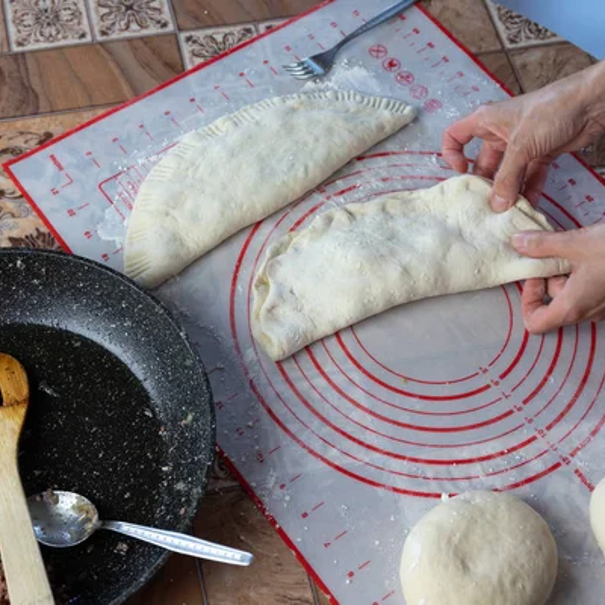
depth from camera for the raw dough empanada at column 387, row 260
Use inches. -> 38.4 inches
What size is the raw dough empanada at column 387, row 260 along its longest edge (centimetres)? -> 22.5 centimetres
